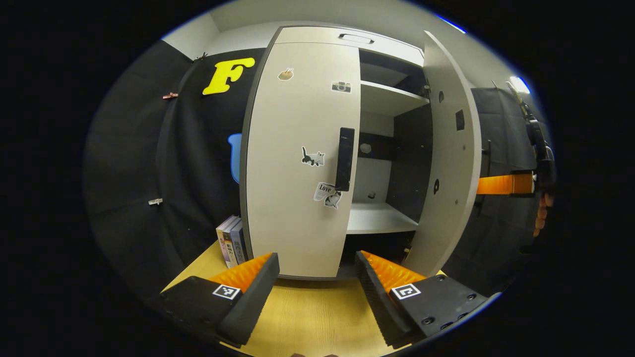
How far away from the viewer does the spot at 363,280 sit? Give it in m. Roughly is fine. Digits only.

0.11

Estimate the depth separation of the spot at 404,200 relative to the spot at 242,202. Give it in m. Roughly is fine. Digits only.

0.17

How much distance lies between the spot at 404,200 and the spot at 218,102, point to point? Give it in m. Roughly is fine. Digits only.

1.04

